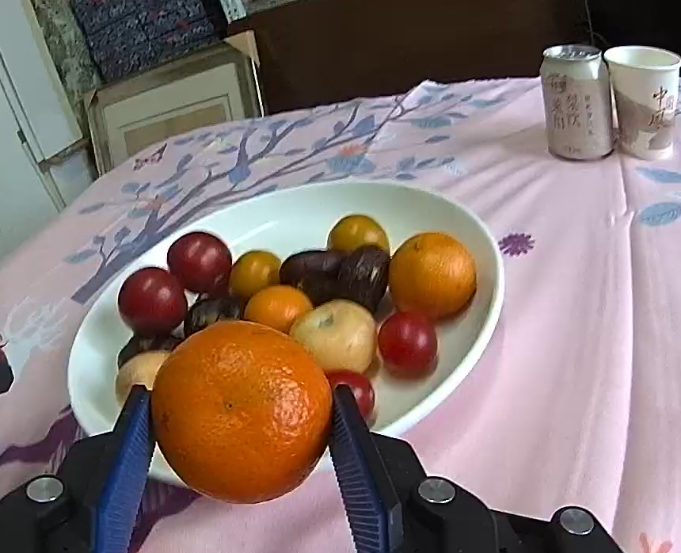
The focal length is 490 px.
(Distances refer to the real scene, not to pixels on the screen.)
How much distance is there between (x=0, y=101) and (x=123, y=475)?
1584 mm

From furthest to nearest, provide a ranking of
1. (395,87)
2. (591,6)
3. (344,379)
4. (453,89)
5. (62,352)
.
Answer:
(395,87)
(591,6)
(453,89)
(62,352)
(344,379)

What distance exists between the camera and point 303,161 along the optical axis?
526mm

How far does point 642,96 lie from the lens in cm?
32.5

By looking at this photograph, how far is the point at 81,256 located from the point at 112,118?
1.140 m

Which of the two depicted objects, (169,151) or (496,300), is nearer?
(496,300)

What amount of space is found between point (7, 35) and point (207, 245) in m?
1.476

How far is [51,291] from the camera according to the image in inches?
16.23

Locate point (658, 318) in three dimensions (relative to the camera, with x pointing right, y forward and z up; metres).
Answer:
(0.173, 0.221, -0.022)

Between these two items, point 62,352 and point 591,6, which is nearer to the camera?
point 62,352

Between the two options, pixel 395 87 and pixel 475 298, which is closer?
pixel 475 298

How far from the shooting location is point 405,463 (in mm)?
92

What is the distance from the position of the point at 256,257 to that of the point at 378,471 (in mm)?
219

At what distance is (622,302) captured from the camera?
9.51 inches

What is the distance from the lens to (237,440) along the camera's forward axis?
104 mm

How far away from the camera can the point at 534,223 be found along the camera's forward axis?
32.8 centimetres

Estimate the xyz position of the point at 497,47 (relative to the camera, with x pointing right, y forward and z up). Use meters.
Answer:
(0.397, 1.035, 0.532)

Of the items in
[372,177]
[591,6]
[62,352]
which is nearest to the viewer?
[62,352]

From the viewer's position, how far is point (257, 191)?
490mm

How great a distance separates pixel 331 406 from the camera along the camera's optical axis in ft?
0.390

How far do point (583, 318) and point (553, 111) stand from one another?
21.9cm

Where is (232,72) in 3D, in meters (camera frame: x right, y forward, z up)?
(-0.276, 1.220, 0.555)

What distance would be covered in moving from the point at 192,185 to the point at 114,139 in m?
1.089
